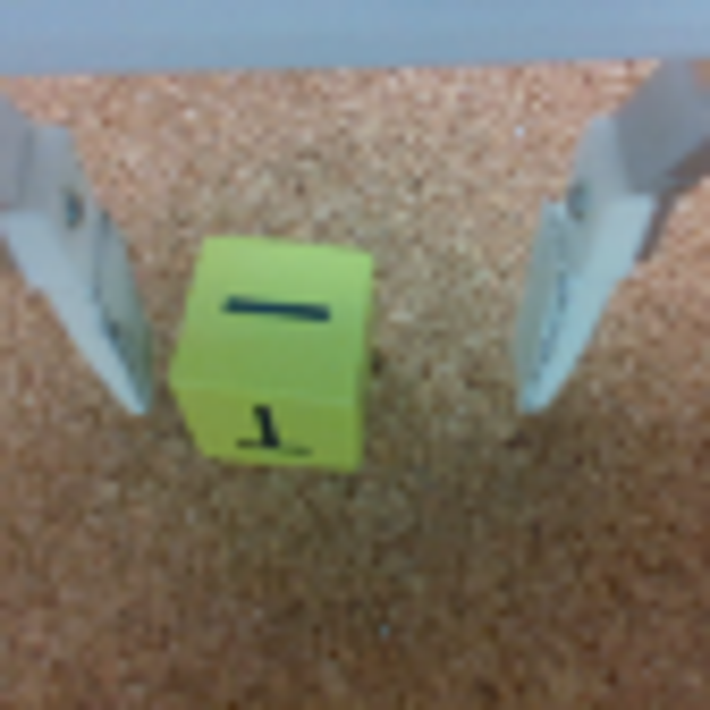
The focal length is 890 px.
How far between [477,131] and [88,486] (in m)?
0.131

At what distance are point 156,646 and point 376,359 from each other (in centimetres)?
7.6

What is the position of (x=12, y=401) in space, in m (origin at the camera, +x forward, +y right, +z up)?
(0.197, -0.077, -0.010)

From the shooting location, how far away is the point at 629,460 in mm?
189

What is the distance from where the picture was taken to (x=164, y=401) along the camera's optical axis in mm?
197

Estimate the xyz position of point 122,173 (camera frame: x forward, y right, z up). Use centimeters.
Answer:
(22.8, -6.2, 4.7)

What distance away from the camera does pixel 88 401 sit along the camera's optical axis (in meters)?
0.197

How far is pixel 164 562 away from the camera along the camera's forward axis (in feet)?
0.589

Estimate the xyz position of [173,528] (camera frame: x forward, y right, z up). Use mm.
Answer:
(183, -39, -35)

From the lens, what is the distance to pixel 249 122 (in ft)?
0.774

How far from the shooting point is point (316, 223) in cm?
22.0

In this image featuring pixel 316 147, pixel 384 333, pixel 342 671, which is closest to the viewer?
pixel 342 671

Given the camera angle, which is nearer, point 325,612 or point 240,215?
point 325,612

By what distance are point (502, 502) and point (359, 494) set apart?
30 millimetres

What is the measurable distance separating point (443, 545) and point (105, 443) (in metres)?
0.075

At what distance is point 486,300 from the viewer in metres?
0.208

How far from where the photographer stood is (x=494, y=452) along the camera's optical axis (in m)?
0.190

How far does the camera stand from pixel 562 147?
0.230m

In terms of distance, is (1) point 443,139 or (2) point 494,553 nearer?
(2) point 494,553

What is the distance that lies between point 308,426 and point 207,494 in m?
0.033

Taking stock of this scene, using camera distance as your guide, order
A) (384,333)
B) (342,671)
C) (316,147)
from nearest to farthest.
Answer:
(342,671) → (384,333) → (316,147)

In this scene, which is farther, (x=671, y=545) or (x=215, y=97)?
(x=215, y=97)
